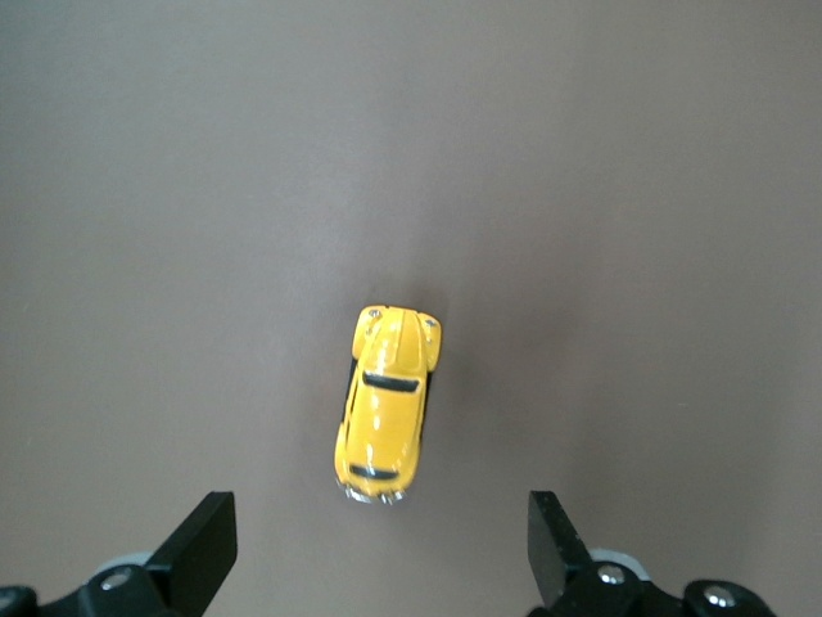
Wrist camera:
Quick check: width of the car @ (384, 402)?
Roughly 4.2 cm
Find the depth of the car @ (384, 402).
Roughly 25.9 cm
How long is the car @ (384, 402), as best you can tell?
Roughly 10.8 cm
